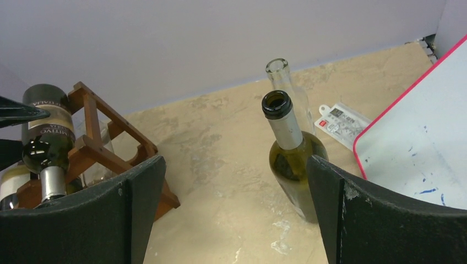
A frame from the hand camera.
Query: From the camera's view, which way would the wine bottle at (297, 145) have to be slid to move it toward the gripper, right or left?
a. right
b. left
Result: b
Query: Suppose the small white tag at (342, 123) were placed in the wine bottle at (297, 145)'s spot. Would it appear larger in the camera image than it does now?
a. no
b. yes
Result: b
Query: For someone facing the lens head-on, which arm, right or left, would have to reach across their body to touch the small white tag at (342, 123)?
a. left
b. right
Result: b
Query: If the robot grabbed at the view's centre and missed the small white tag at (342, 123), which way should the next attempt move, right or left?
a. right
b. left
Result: a
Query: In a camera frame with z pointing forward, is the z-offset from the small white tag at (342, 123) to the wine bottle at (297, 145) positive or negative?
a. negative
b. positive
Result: a
